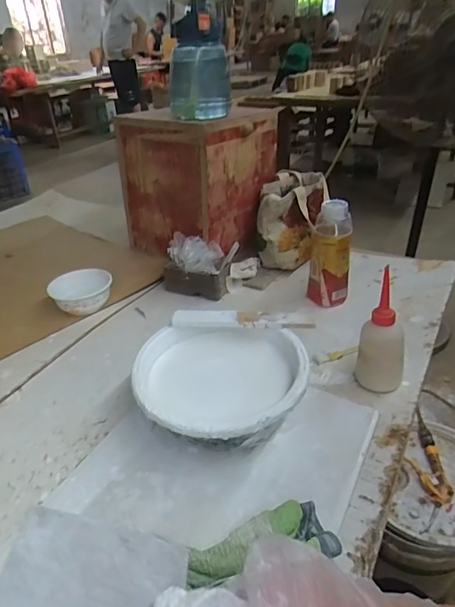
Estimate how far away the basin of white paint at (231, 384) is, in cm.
56.0
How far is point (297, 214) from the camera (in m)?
0.89
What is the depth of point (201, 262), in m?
0.82
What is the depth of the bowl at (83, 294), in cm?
82.1
